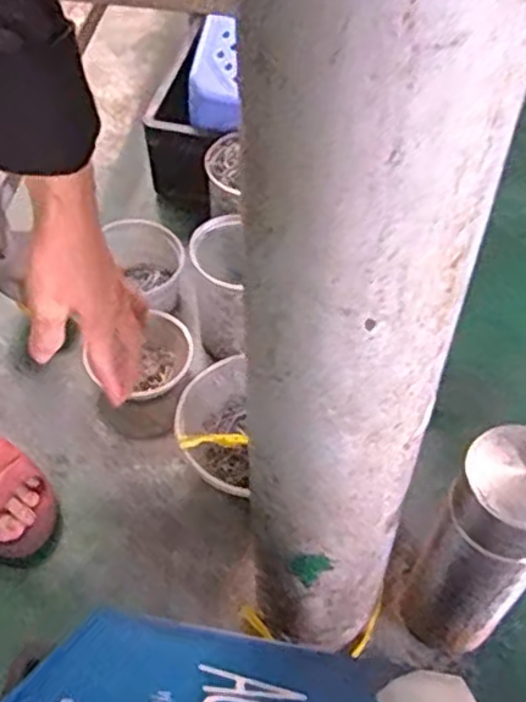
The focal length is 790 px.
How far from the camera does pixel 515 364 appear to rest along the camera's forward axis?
0.892 meters

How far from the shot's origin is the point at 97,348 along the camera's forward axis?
20.55 inches

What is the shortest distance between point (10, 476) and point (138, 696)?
1.254ft

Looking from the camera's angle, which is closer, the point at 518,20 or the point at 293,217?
the point at 518,20

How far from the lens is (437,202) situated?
30.2 cm

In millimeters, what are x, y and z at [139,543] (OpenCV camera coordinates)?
(-119, 186, 750)

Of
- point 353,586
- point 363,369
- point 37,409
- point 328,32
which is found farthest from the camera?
point 37,409

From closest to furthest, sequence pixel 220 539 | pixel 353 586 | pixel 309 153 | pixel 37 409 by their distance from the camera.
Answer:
pixel 309 153 → pixel 353 586 → pixel 220 539 → pixel 37 409

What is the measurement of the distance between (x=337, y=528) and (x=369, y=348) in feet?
0.601

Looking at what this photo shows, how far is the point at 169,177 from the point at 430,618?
61.7 centimetres

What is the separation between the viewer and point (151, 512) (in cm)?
77.2

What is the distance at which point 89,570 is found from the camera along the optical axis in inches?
28.67

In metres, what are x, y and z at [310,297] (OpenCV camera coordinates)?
(0.021, -0.023, 0.346)

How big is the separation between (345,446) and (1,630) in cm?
44.5

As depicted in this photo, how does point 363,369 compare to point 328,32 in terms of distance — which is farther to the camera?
point 363,369

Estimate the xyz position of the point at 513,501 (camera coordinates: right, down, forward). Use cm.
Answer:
(16.2, 9.8, 51.0)

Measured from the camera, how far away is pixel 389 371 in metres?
0.380

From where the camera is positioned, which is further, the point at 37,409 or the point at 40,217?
the point at 37,409

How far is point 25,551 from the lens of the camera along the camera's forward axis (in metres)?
0.735

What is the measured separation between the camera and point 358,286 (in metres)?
0.333

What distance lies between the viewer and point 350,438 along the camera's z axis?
422 mm

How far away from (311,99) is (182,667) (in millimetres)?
354

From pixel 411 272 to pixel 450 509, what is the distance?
0.931 ft
